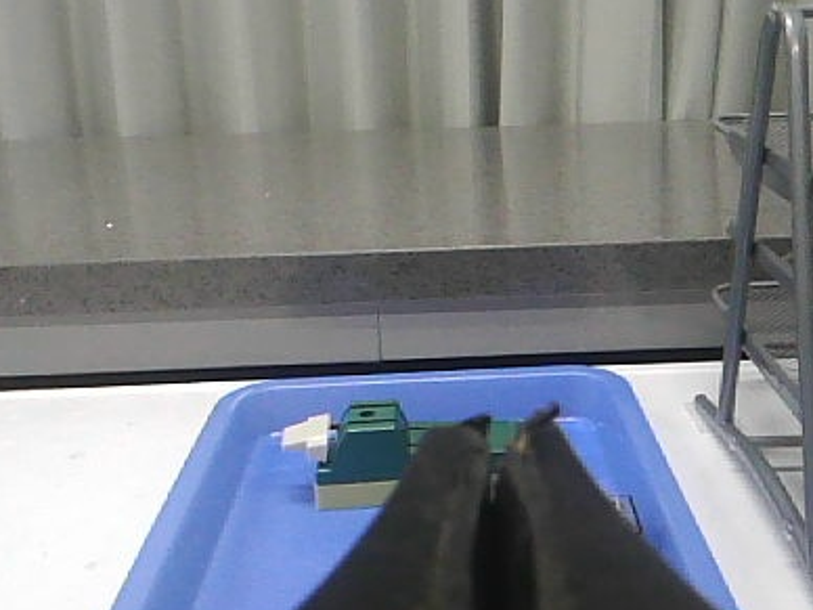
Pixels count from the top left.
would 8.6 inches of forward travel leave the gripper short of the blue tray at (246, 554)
Yes
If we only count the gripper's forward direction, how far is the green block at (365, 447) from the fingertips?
~15.2 inches
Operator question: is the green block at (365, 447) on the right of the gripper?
No
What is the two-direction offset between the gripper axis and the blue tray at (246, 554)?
Left 4.6 inches; down 9.8 inches
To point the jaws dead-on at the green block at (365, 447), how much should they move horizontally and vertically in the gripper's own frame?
Left 2.3 inches; down 8.5 inches
